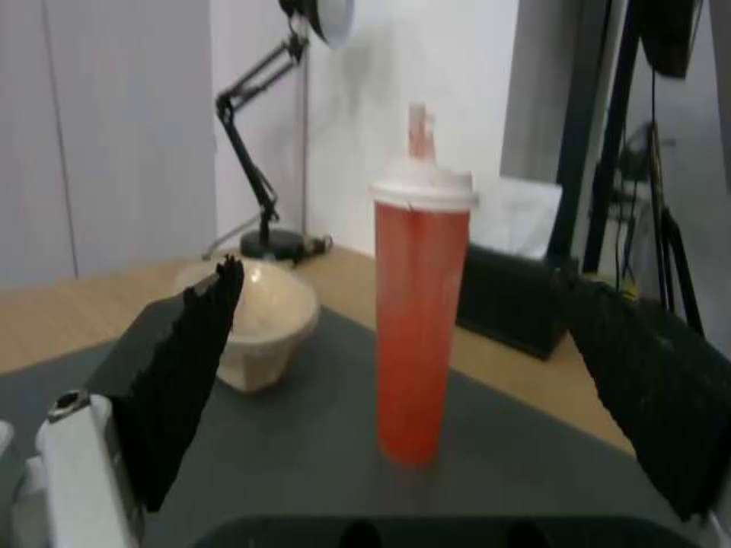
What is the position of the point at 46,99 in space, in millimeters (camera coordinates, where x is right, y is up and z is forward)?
(-755, 309, 866)

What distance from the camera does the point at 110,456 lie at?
65 mm

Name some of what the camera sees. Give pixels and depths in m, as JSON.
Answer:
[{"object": "cup", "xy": [419, 320], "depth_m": 0.283}]

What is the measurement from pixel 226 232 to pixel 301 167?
15.62 inches

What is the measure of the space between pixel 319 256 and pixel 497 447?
56.8cm

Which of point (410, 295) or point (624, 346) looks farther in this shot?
point (410, 295)

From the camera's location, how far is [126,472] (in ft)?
0.235

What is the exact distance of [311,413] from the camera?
15.19 inches

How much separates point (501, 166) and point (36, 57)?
1.041 m

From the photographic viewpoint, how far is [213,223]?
1.246 metres

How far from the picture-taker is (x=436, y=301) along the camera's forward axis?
11.10 inches

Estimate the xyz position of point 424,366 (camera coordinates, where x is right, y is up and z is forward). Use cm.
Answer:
(4.6, -5.6, 29.7)

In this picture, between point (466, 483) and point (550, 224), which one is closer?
point (466, 483)

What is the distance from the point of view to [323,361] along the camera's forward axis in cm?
47.3

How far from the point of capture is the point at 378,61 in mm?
810

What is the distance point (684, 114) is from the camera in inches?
78.70

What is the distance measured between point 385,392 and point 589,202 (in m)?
1.094

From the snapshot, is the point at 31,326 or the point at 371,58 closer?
the point at 31,326
